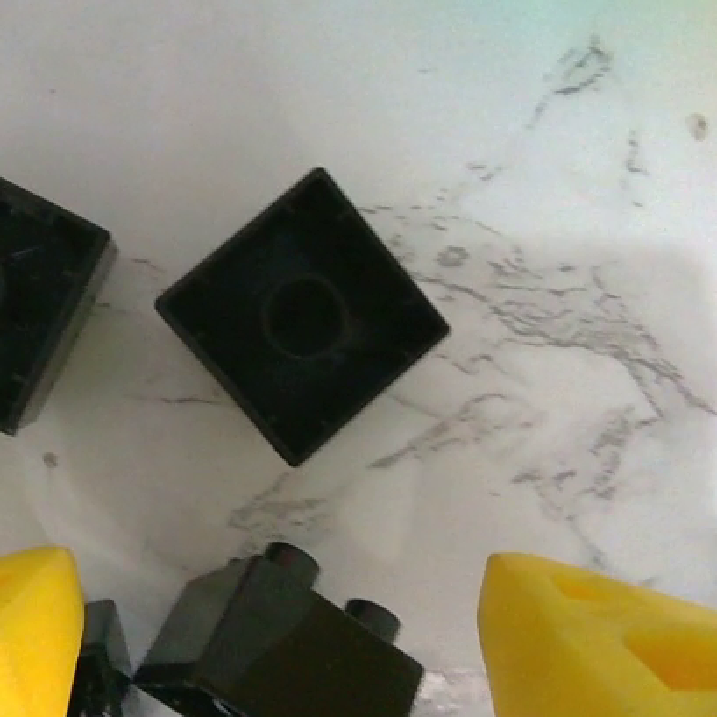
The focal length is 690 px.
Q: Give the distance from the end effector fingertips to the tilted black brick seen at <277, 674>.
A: Around 1 centimetre, I'd say.
